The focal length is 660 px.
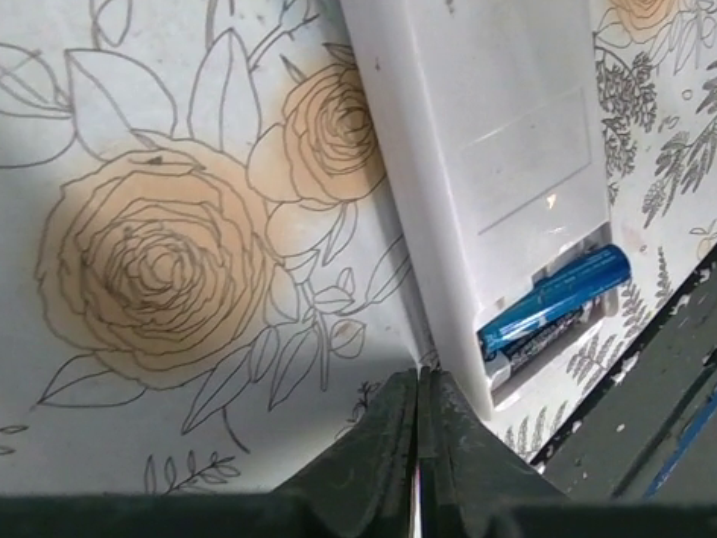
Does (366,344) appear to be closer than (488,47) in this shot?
No

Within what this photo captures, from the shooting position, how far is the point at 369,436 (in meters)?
0.097

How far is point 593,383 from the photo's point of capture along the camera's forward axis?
0.198 meters

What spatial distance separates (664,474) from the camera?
236 mm

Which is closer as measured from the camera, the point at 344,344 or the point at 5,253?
the point at 5,253

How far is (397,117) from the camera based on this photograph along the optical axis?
0.119m

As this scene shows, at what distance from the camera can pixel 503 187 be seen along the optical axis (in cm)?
13.1

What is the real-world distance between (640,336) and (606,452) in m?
0.041

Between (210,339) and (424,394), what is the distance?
40 millimetres

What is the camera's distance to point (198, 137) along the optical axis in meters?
0.113

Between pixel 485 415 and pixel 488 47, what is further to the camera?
pixel 485 415

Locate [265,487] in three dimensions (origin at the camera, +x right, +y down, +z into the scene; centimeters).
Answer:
(-1.9, 4.5, 13.4)

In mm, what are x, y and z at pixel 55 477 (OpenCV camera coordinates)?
(-49, 34, 111)

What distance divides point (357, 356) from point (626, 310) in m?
0.104

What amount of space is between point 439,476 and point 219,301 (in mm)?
56

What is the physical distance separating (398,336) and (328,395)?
21 mm

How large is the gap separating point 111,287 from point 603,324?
0.144 meters

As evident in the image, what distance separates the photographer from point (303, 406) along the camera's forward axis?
0.136 metres

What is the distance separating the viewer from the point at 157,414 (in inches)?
4.66

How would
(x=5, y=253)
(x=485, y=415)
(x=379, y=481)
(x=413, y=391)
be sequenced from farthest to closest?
1. (x=485, y=415)
2. (x=413, y=391)
3. (x=5, y=253)
4. (x=379, y=481)

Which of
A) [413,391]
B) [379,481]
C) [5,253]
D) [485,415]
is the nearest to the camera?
[379,481]

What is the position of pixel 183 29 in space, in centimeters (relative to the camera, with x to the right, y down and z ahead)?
(-2.7, -3.7, 10.8)

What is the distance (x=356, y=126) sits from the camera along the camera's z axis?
12.9cm
